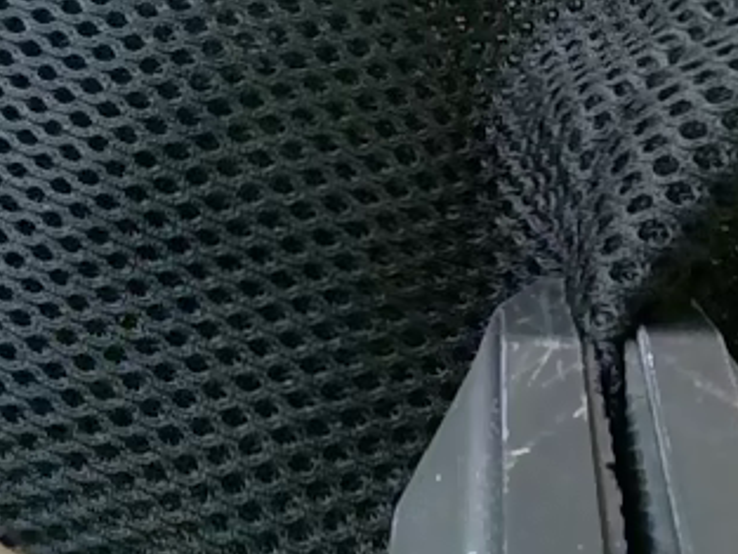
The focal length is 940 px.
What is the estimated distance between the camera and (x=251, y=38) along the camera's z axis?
111 mm

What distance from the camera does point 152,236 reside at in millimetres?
106

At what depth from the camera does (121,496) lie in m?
0.098

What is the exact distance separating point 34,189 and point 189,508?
4.2cm

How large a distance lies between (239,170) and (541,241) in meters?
0.035

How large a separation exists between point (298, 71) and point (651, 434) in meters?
0.063

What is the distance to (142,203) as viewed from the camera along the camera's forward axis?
10.7 cm

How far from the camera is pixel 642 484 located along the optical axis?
0.199 feet

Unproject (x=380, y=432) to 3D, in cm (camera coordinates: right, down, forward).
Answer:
(0.1, 1.6, 9.7)

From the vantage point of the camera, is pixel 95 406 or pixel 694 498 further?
pixel 95 406

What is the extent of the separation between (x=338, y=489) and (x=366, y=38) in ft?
0.167

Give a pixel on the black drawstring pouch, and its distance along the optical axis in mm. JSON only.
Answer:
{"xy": [173, 163], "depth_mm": 107}

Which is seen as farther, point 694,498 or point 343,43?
point 343,43

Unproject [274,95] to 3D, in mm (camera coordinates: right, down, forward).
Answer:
(-11, -21, 109)

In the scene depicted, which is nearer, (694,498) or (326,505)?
(694,498)

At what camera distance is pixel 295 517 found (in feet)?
0.311

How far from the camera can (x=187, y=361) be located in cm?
10.2

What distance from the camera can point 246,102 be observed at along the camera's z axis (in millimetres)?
109
